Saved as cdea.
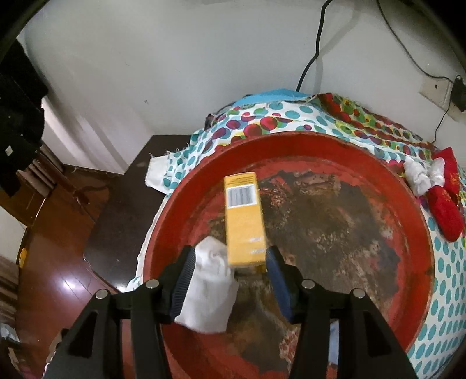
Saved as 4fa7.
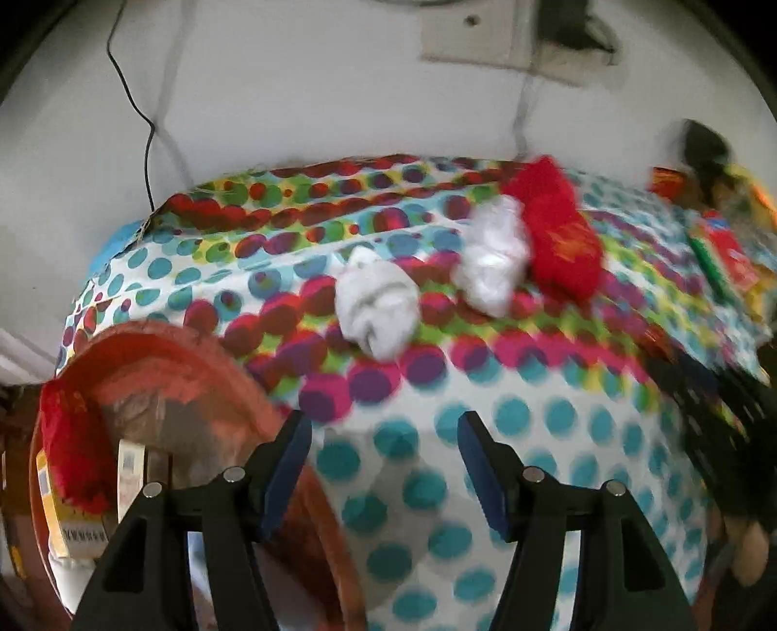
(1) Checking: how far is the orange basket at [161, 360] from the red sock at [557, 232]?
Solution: Straight line: 29.6 centimeters.
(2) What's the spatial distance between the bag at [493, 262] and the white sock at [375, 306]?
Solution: That's roughly 7.6 centimeters.
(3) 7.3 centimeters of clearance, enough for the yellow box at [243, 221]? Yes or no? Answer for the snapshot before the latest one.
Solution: yes
